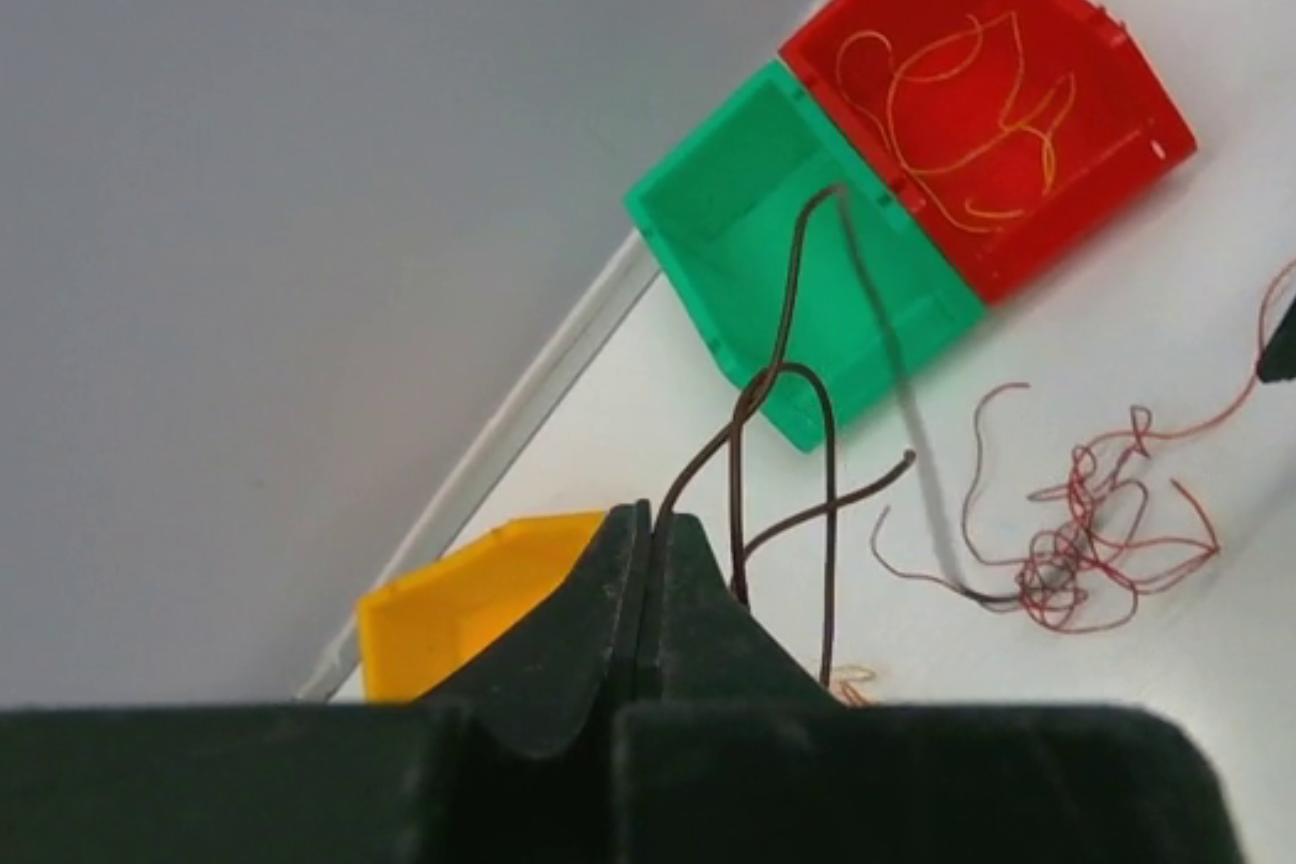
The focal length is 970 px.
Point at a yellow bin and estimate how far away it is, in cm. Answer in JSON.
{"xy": [445, 613], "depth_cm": 63.0}
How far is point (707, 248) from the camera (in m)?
0.60
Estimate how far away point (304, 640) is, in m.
0.73
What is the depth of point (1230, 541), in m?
0.42
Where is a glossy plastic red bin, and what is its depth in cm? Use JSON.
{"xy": [1042, 122], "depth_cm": 50.9}
